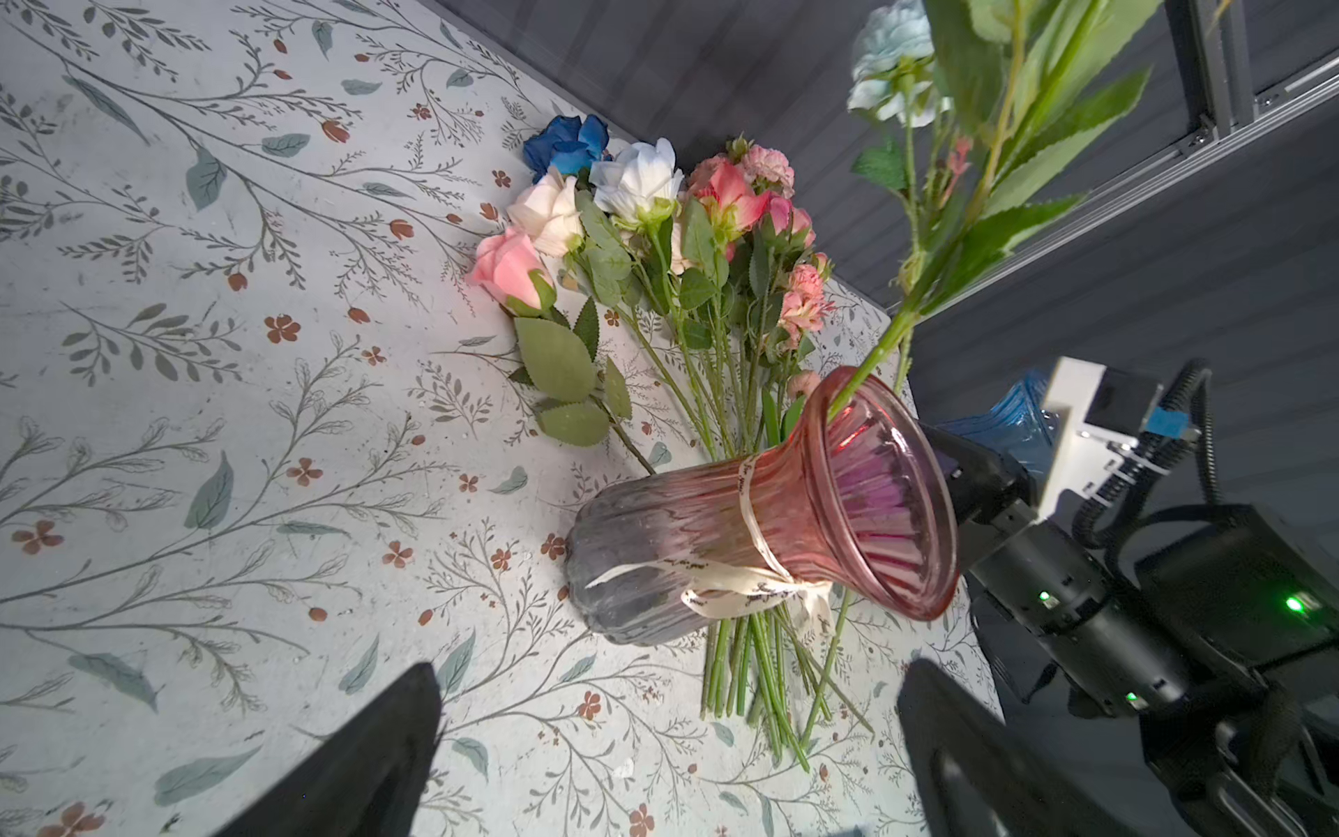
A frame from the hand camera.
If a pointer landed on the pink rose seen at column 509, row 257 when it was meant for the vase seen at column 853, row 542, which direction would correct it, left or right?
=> right
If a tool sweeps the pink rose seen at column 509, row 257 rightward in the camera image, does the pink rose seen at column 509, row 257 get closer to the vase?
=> yes
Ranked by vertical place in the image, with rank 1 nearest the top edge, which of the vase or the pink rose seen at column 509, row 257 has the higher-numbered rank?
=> the vase
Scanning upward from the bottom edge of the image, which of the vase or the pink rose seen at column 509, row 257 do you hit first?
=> the vase
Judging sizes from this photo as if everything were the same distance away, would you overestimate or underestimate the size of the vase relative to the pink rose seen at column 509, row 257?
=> overestimate
